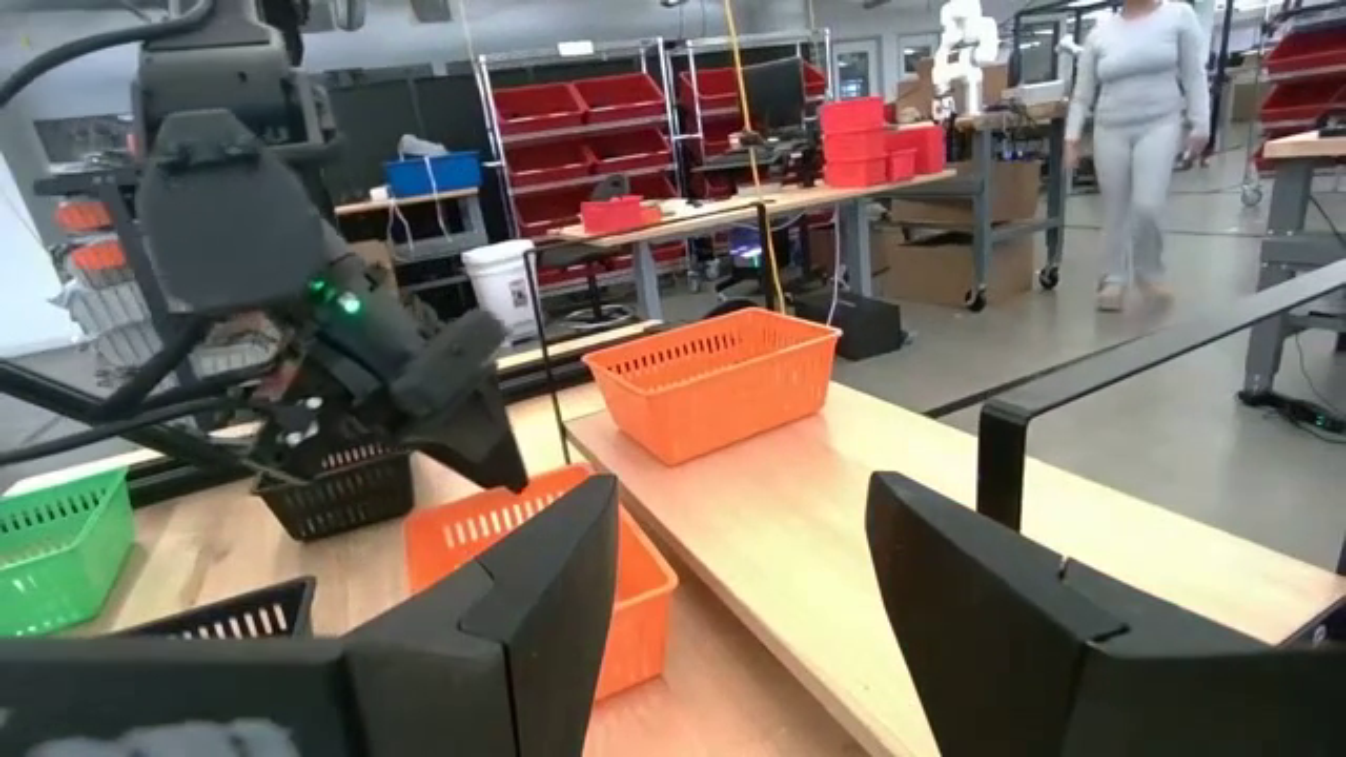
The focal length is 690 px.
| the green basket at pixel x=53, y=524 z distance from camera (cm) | 52.3 |
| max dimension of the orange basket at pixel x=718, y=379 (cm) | 16.0 |
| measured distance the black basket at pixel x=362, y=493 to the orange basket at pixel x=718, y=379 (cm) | 27.4 |
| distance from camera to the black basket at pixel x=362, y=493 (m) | 0.495 |
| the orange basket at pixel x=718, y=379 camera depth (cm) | 43.6 |
